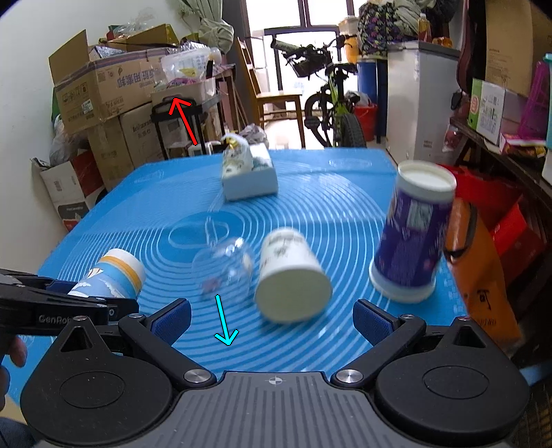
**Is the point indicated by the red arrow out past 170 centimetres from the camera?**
No.

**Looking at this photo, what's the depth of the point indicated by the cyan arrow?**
About 22.8 centimetres.

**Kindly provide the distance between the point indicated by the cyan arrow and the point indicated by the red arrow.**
About 84.2 centimetres.

